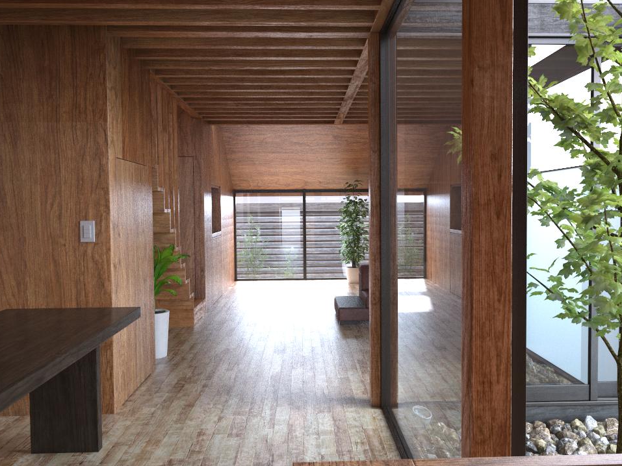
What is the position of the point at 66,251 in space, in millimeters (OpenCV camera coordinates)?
(-1457, 110, 3473)

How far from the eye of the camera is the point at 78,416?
117 inches

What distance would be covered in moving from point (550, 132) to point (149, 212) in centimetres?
286

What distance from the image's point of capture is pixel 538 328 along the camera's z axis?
11.8 ft

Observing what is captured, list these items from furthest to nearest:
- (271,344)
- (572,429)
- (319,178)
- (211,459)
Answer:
1. (319,178)
2. (271,344)
3. (572,429)
4. (211,459)

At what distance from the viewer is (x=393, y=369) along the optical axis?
127 inches

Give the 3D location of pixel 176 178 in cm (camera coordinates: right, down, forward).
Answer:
(-128, -52, 554)

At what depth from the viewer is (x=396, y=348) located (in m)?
3.13

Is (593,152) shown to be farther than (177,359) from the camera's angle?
No

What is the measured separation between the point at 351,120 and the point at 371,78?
380cm

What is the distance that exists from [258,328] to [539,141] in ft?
11.4

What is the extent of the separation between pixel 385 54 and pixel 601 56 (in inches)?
51.9

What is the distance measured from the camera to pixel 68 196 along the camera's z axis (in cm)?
346

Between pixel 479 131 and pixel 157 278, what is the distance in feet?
12.9

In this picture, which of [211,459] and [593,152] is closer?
[593,152]

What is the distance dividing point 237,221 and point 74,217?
6.39 meters

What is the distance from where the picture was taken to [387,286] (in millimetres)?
3434

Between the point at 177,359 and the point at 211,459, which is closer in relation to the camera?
the point at 211,459

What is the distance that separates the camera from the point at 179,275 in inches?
223

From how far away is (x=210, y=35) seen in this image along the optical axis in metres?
3.52

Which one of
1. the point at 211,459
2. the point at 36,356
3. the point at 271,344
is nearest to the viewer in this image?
the point at 36,356

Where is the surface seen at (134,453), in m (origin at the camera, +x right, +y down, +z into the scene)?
(-0.89, 1.12, 2.94)

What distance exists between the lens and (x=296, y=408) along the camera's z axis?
11.7ft
